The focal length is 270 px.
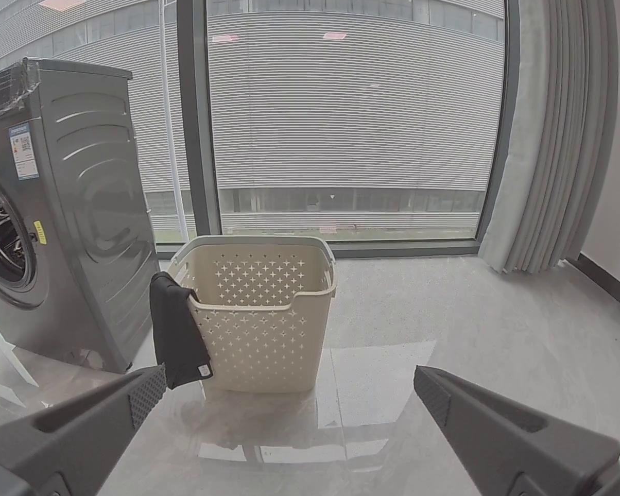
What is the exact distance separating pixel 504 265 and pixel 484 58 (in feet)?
3.28

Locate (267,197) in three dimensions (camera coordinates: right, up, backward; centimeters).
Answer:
(-19.7, 23.6, -122.4)

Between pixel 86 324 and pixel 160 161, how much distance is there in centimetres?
80.8

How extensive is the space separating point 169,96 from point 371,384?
1.27 m

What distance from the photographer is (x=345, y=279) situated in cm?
115.8

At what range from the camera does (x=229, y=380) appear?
0.62m

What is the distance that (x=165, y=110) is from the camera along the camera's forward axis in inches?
36.00

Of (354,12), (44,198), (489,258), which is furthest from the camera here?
(489,258)

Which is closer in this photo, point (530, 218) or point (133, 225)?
point (133, 225)

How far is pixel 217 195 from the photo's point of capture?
118.3 cm

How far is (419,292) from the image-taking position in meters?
1.08

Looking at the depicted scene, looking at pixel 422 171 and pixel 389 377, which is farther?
pixel 422 171

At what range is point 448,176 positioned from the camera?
1262mm

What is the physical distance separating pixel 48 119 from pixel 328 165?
3.402ft

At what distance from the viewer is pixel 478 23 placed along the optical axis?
89.9 centimetres

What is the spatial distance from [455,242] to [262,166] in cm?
110.1

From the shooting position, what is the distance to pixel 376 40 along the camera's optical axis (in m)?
0.94

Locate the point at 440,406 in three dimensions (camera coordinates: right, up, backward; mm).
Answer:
(48, -57, -85)

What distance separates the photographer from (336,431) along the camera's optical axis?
57.0 centimetres

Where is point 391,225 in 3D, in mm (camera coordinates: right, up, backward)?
(419, 111, -1351)

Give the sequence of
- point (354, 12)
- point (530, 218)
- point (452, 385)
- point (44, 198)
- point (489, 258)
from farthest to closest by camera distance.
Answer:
point (489, 258), point (530, 218), point (354, 12), point (44, 198), point (452, 385)

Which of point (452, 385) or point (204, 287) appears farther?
point (204, 287)

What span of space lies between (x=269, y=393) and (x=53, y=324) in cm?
63.1
